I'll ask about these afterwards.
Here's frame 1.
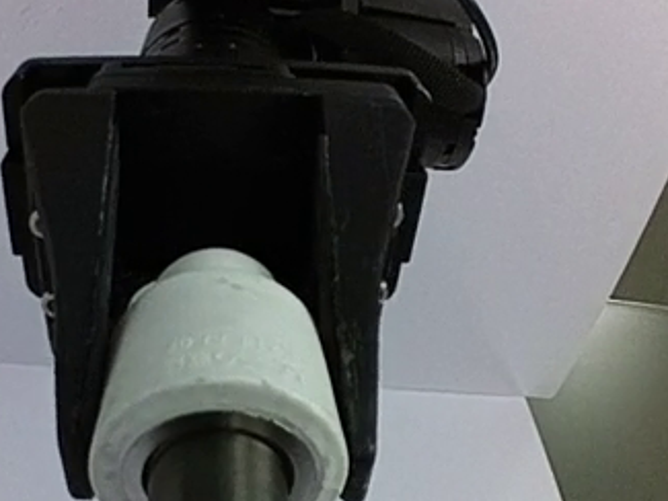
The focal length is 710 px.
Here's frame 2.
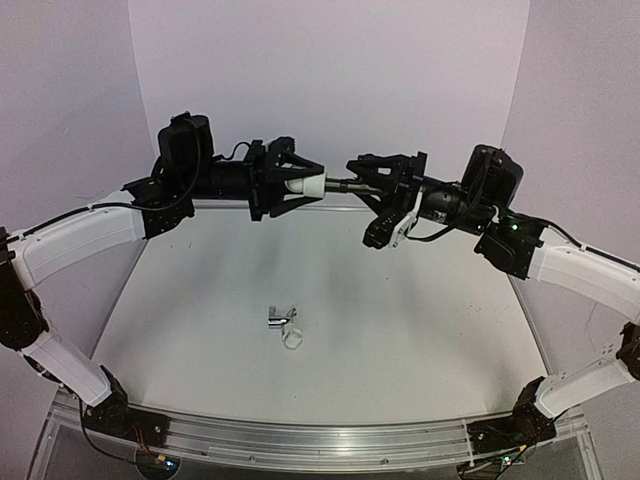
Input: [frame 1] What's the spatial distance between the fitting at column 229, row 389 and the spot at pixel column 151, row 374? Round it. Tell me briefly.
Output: approx 0.01 m
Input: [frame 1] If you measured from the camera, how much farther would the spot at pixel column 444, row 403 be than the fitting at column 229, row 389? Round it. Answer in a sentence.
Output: The gap is 0.86 m.
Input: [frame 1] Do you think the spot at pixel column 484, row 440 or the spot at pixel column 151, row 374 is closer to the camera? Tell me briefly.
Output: Closer: the spot at pixel column 151, row 374
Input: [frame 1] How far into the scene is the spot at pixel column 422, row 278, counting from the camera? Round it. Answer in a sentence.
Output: The camera is 0.83 m from the spot at pixel column 422, row 278.
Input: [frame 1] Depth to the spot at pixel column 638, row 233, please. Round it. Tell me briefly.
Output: 0.83 m or so.
